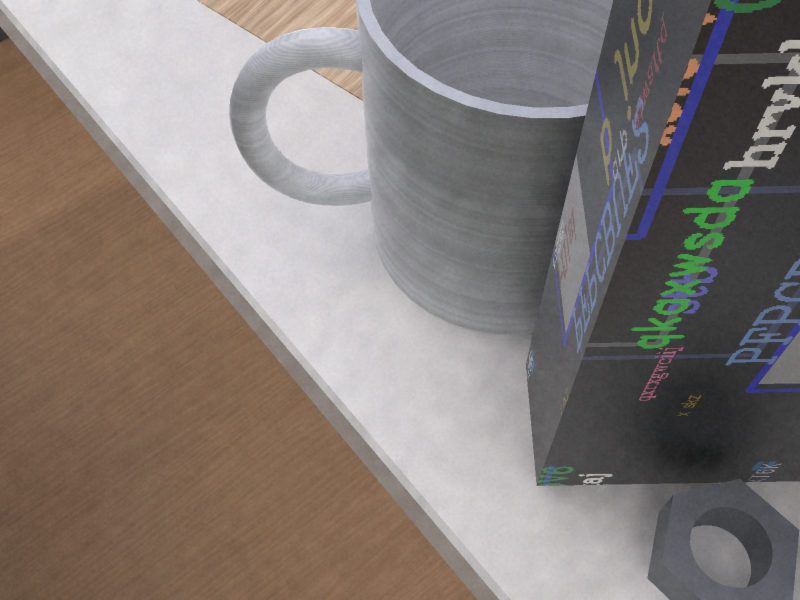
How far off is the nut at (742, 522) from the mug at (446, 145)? 127 mm
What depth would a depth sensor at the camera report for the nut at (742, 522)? 241 mm
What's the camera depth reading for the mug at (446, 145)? 211 mm
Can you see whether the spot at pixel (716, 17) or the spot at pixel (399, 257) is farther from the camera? the spot at pixel (399, 257)
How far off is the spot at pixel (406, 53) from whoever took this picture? 270 mm
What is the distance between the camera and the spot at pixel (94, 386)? 1146 mm
